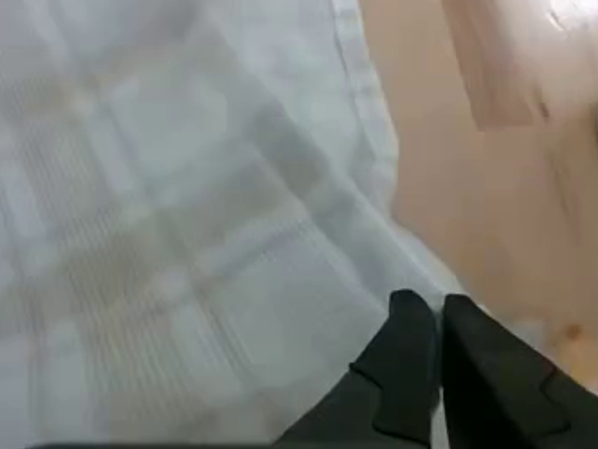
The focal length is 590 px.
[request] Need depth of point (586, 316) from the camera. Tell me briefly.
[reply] Looks like 0.265 metres.
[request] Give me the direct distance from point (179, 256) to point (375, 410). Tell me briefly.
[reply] Best guess: 0.174 metres.
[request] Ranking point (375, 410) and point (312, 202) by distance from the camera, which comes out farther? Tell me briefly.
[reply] Point (312, 202), I'd say.
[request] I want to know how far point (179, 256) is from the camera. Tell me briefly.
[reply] Roughly 0.230 metres from the viewpoint.
